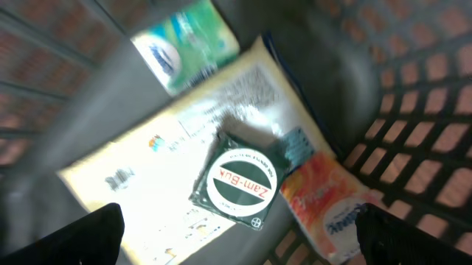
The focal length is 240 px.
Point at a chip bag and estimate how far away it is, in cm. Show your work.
Location: (325, 194)
Endpoints: (304, 230), (361, 184)
Apparent span = sqrt((361 - 304)**2 + (230 - 184)**2) = 73 px
True span ~ 5.4 cm
Distance from the camera = focal length * true span / apparent span = 240 * 5.4 / 73 = 17.8 cm
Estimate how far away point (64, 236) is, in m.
0.067
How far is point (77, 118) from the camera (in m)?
0.210
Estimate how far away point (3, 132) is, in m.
0.161
